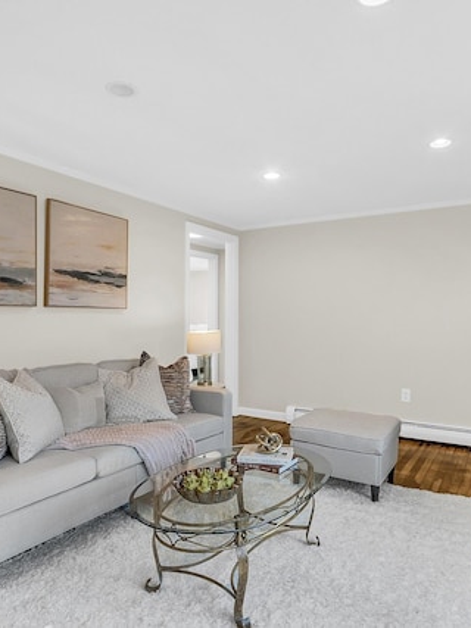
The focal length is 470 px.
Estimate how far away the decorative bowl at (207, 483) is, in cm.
216.2
